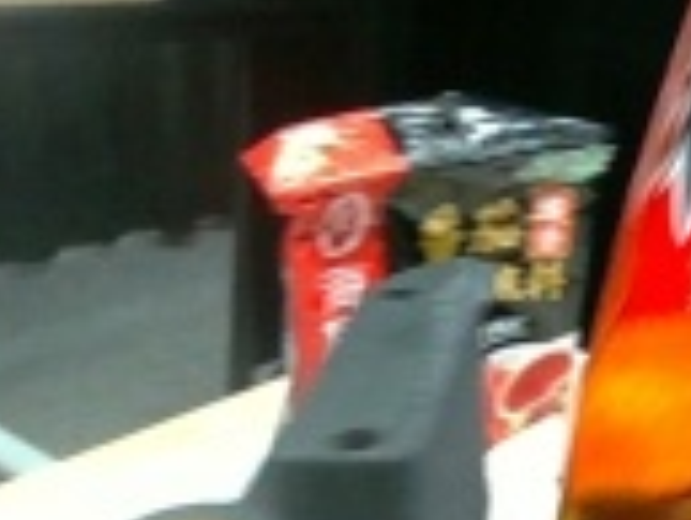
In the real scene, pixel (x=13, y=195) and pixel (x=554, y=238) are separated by 2.26m, point to point.
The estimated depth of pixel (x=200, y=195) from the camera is 2.92m.
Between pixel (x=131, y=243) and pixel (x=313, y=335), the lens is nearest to pixel (x=313, y=335).
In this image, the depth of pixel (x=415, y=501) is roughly 0.08m.
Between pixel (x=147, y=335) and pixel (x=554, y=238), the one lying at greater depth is pixel (x=147, y=335).
